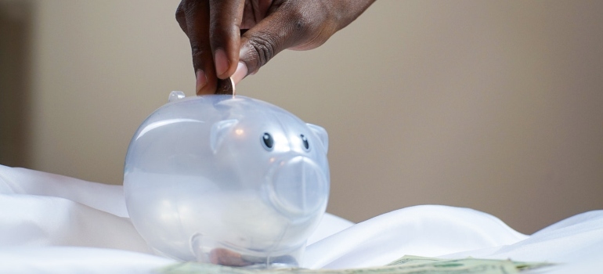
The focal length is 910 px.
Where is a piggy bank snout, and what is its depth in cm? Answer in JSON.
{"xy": [297, 186], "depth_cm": 49.4}
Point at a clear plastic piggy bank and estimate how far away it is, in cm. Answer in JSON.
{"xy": [227, 182], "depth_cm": 48.7}
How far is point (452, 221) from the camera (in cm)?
65.1
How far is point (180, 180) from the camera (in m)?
0.494
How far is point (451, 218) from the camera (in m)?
0.653
